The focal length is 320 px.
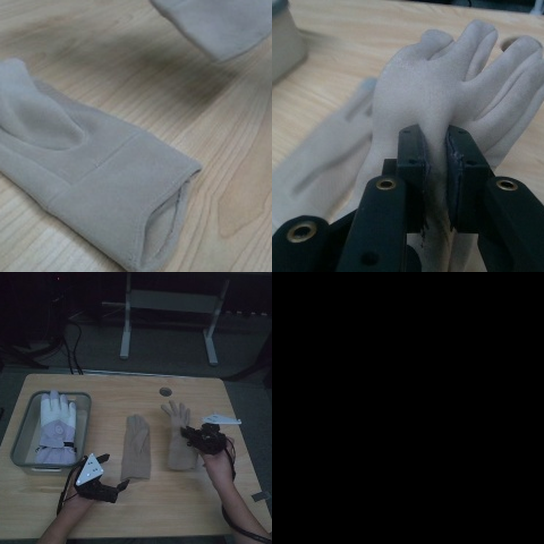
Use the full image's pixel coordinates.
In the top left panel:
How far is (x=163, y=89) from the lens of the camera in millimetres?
281

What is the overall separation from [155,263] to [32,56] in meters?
0.240

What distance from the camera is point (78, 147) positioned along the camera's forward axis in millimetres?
209

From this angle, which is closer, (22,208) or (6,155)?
(22,208)

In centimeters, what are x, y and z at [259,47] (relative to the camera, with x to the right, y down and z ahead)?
(14.0, -10.1, 38.1)

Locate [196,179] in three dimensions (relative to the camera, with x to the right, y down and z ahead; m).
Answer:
(0.036, 0.026, 0.198)

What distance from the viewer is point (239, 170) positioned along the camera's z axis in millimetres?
209

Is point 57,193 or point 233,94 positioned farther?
point 233,94

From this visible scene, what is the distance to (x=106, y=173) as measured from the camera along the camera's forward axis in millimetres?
192

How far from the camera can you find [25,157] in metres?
0.195

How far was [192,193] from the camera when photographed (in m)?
0.188

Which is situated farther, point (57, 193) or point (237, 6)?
point (237, 6)

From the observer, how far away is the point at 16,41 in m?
0.334

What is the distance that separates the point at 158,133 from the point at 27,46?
18.9 cm

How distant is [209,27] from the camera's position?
0.247 m

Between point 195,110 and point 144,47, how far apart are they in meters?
0.123
